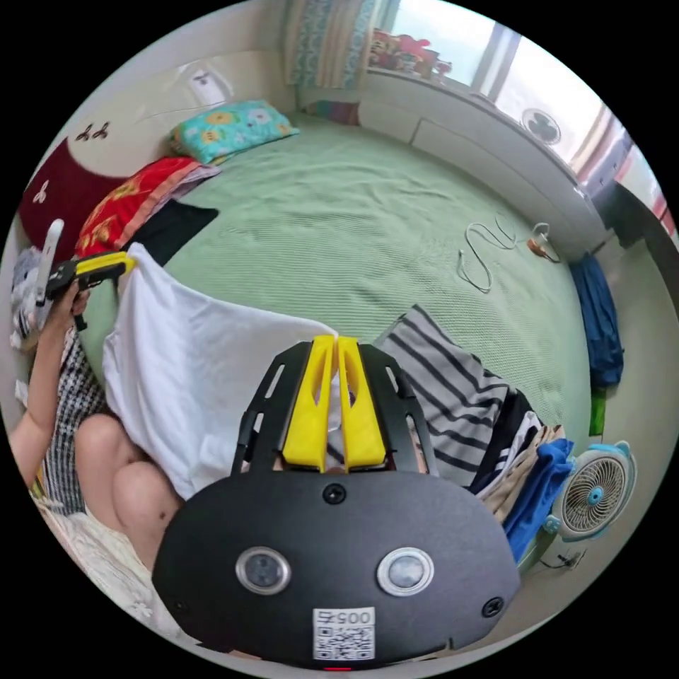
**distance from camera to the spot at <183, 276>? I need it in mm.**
320 millimetres.

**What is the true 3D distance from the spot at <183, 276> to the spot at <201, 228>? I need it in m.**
0.155 metres.

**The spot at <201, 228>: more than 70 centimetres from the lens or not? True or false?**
False.

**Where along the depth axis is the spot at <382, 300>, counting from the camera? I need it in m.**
0.349 metres.

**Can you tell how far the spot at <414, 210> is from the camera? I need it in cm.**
48.4 centimetres.

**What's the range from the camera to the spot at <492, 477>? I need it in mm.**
208 millimetres.

